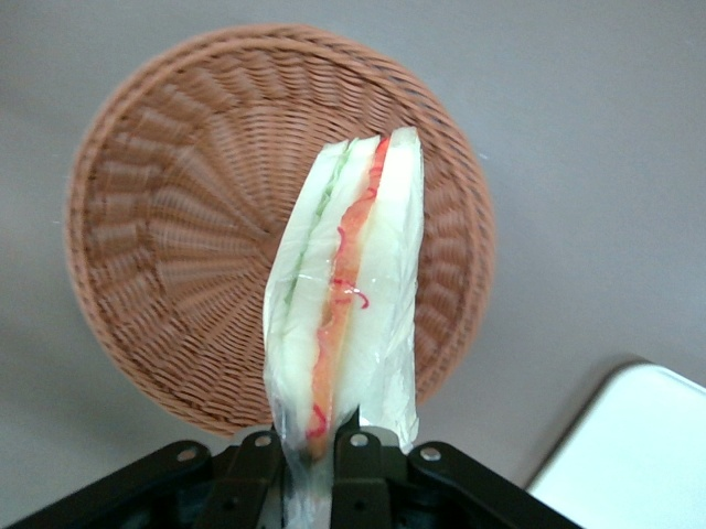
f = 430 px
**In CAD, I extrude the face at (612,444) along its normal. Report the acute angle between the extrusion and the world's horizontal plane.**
Approximately 89°

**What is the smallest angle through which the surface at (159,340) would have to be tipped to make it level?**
Approximately 53°

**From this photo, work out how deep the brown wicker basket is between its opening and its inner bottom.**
Approximately 0.047m

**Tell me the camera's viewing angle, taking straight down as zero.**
Approximately 13°

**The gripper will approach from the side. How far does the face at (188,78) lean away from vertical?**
Approximately 33°

